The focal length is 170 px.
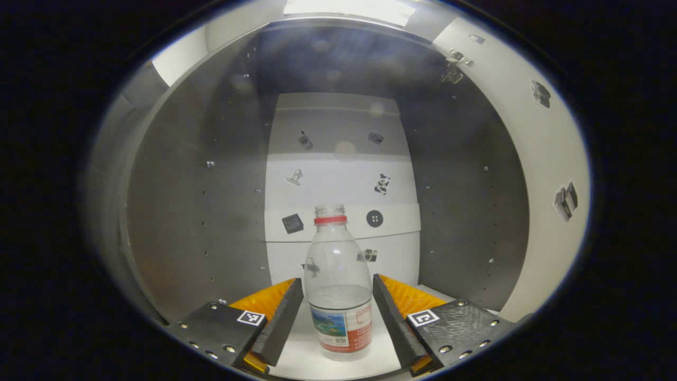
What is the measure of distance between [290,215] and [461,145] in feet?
1.240

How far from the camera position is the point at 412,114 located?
1.214ft

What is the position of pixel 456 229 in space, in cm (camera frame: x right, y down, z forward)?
(22.4, 8.0, 25.4)

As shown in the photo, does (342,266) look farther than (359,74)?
No

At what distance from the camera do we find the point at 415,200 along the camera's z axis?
15.49 inches

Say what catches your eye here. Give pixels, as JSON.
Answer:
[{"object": "white cabinet floor", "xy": [296, 360]}, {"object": "clear plastic bottle", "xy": [338, 286]}, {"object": "cabinet door", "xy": [550, 174]}]

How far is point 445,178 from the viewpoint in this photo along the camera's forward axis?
0.944 feet

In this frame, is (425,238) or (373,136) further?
(373,136)

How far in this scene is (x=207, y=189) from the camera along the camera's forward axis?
138 mm

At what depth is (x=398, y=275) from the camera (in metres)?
0.351

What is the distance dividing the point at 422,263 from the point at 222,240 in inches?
16.67

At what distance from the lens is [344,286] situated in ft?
0.399

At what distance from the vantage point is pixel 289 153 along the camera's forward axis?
0.384 meters

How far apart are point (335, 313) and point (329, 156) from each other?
1.165ft

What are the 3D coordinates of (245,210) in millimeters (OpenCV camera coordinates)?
(-148, 33, 243)

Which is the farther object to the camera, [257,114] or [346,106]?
[346,106]

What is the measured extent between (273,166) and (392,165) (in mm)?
292

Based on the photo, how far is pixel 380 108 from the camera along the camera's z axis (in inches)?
17.61
